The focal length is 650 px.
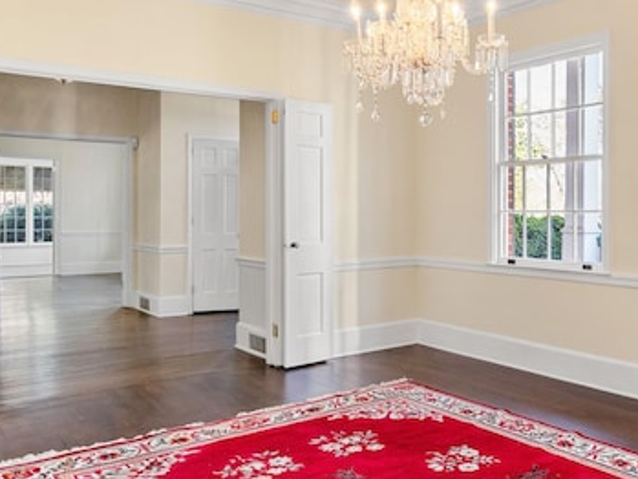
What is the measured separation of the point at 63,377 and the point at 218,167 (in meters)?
4.09

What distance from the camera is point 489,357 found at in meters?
5.54

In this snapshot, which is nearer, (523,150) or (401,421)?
(401,421)

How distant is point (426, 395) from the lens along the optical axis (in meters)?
4.57

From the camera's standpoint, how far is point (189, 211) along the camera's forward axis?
29.2 ft

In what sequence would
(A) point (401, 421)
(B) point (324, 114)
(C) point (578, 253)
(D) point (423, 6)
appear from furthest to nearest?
(B) point (324, 114) → (C) point (578, 253) → (A) point (401, 421) → (D) point (423, 6)

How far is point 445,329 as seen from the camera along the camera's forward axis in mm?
6059

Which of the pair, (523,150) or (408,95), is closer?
(408,95)

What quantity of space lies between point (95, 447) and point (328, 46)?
148 inches

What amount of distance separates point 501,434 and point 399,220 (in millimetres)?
2956

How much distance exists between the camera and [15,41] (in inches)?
184

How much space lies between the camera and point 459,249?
5900 millimetres

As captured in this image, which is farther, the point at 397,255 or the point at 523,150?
the point at 397,255

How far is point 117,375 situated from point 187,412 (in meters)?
1.32

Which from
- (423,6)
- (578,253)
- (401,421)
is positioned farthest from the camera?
(578,253)

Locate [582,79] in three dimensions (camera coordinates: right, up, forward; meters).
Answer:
(2.04, 1.24, 4.76)

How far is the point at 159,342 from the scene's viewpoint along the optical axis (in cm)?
694

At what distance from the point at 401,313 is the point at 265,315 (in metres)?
1.32

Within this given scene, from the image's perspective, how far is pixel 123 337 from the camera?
288 inches

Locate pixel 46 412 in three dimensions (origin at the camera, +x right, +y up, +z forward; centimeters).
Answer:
(-176, -113, 466)

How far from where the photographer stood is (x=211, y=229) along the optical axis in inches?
356

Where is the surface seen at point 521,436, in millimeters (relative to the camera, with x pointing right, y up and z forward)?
(1177, -1138, 3681)

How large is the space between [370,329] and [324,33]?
109 inches
